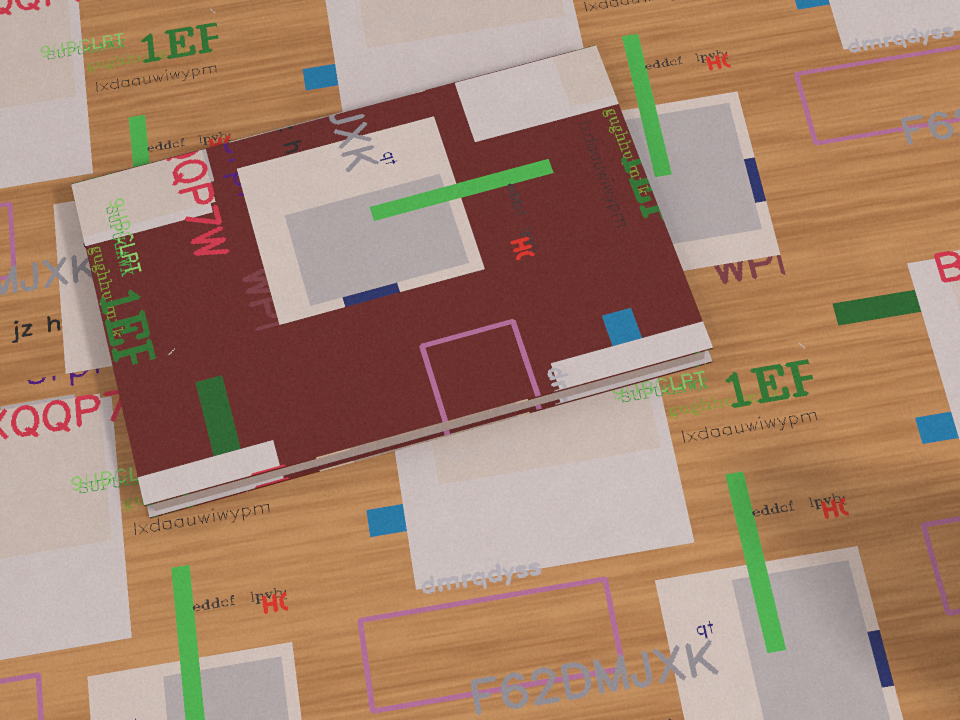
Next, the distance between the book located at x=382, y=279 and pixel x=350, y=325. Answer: 19 mm
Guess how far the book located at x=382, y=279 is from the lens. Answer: 701 mm
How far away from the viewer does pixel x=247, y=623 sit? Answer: 657 mm
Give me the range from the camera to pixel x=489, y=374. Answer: 682 mm
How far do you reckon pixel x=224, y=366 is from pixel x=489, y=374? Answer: 81 mm
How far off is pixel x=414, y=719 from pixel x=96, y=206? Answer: 201 mm
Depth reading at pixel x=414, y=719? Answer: 639 mm
